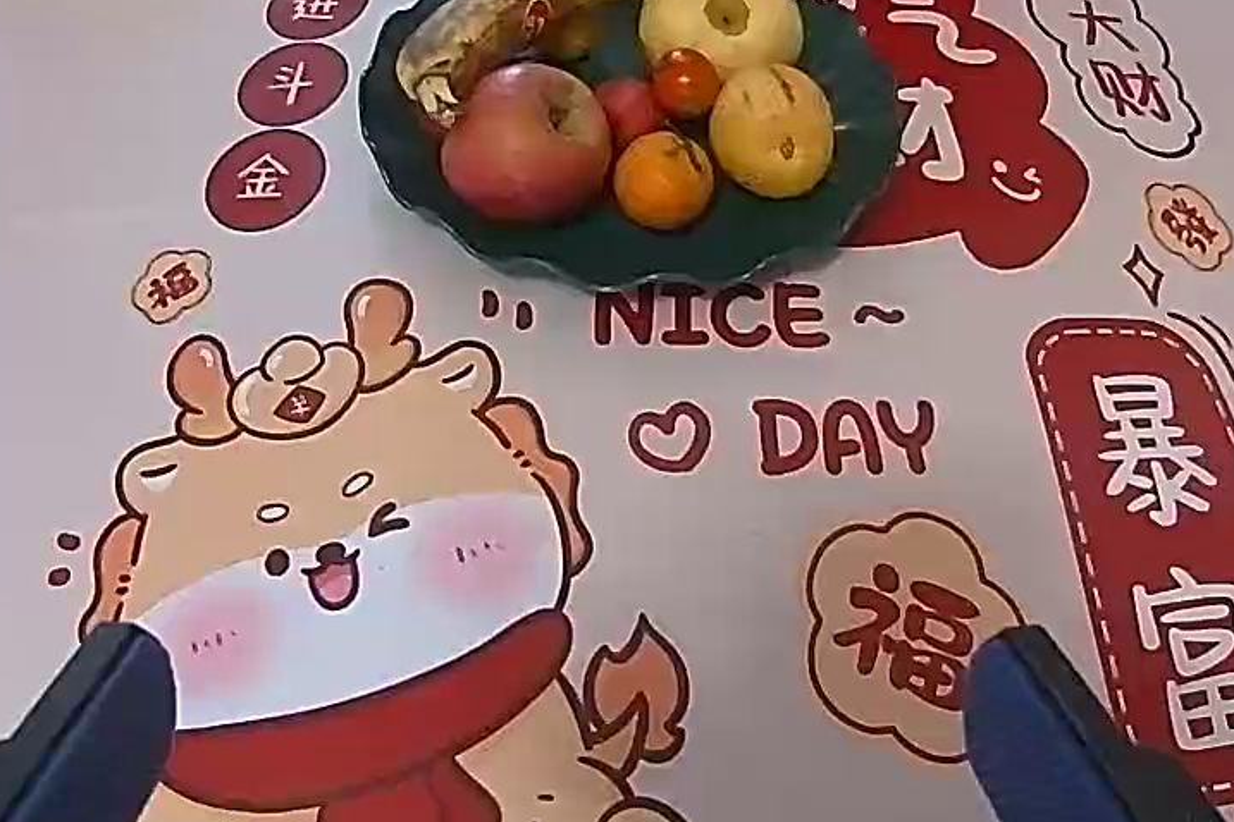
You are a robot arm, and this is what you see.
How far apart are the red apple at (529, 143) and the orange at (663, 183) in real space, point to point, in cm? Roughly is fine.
6 cm

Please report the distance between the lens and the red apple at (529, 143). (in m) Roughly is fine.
0.39 m

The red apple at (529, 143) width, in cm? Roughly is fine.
6 cm

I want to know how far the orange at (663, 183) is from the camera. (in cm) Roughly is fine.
41 cm

